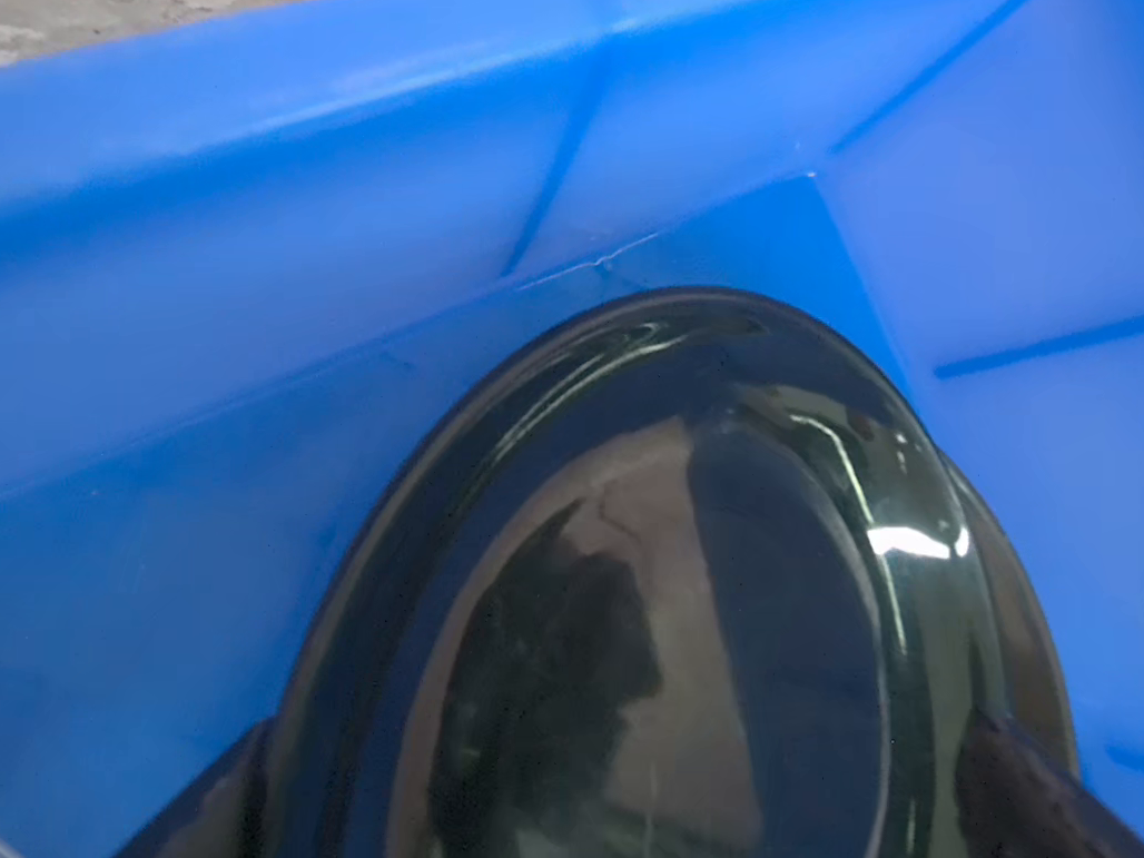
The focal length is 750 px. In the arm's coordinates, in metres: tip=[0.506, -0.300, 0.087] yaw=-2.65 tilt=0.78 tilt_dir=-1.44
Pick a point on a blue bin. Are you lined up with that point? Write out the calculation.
Blue bin: at (28, 346)
Spot straight below the gripper: (531, 666)
Gap right in the image ≈ -0.072 m
Gap up in the image ≈ 0.044 m
Image right, in the arm's axes = (cos(yaw), sin(yaw)) = (cos(-2.65), sin(-2.65)) = (-0.882, -0.472)
Image up, in the arm's axes = (-sin(yaw), cos(yaw)) = (0.472, -0.882)
Move = gap right × image right + gap up × image up = -0.072 × (-0.882, -0.472) + 0.044 × (0.472, -0.882) = (0.084, -0.005) m
Target = tip + move = (0.506, -0.300) + (0.084, -0.005) = (0.590, -0.305) m
Distance to move = √(0.084² + (-0.005)²) = 0.084 m
Lined up (within 0.02 m)? 0.084 ≥ 0.02, so no
